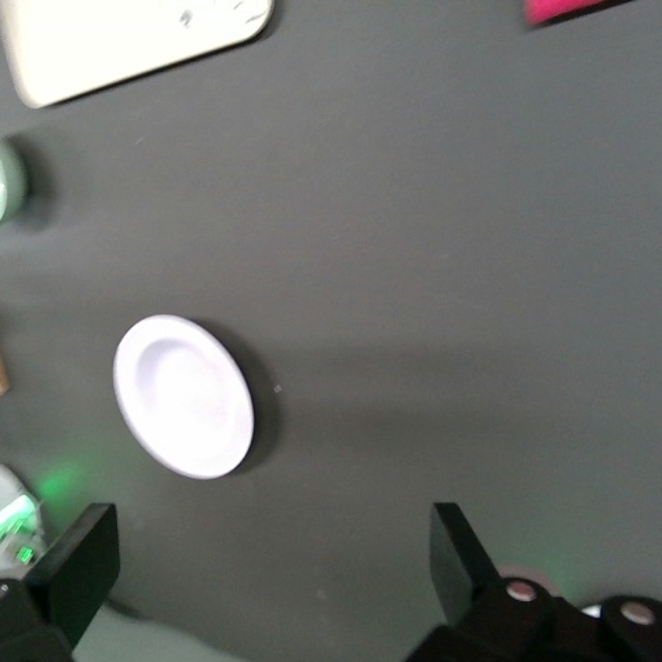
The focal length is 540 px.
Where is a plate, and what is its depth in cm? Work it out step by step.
Position in the image: (179, 385)
Opposite edges: (144, 319), (222, 474)
Span in pixels = √((222 − 144)² + (474 − 319)²) = 174 px
True span ≈ 22.0 cm
Depth = focal length × true span ÷ span in pixels = 540 × 22.0 ÷ 174 = 68.3 cm
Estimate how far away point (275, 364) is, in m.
0.632
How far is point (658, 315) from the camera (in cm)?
42.9
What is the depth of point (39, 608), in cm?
11.1
